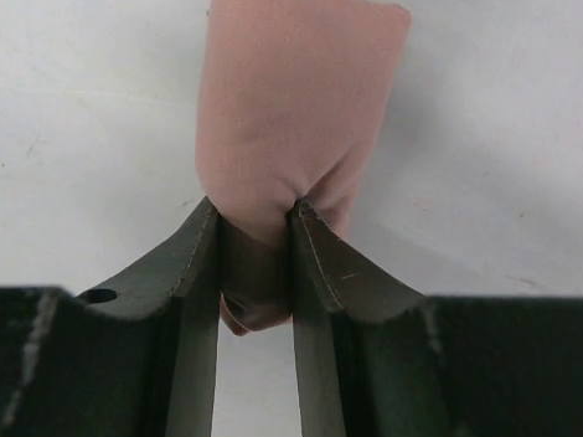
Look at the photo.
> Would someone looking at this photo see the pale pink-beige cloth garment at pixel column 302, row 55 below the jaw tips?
no
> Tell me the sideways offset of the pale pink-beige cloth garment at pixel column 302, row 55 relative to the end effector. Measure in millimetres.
right by 11 millimetres
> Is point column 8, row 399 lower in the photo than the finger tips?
yes
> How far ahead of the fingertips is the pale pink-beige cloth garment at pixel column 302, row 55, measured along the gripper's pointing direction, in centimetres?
1 centimetre
